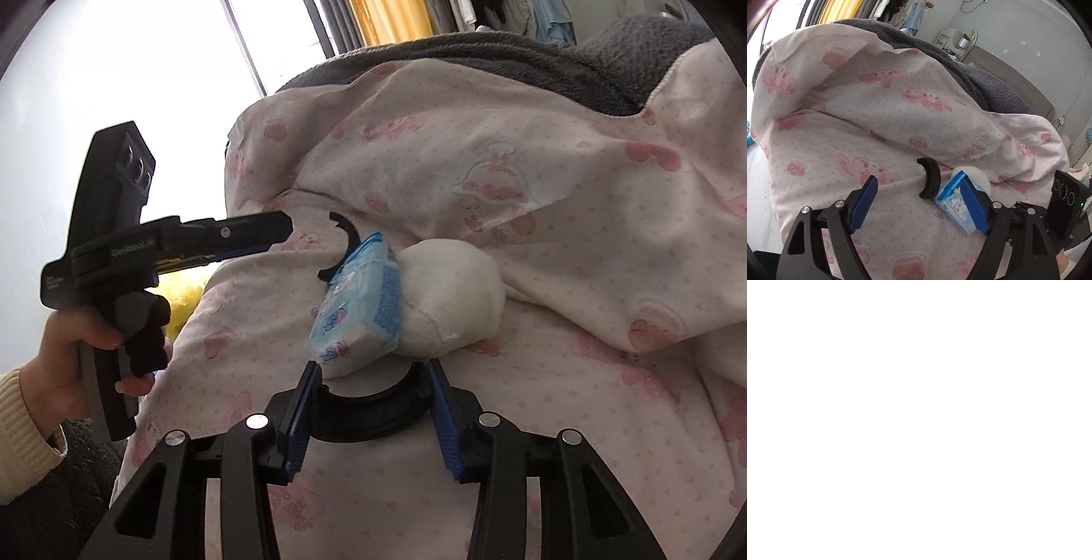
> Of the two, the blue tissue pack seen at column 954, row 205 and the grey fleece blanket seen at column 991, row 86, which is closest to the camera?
the blue tissue pack
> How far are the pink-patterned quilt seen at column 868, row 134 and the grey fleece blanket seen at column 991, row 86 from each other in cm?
31.6 cm
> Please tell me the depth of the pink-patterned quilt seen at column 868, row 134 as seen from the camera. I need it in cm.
19.0 cm
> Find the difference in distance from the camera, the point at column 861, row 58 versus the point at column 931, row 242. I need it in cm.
2.2 cm
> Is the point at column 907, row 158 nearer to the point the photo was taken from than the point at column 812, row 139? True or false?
false
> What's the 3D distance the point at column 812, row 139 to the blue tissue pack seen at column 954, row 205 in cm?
20.1 cm
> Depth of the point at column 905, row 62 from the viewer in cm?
17.5 cm
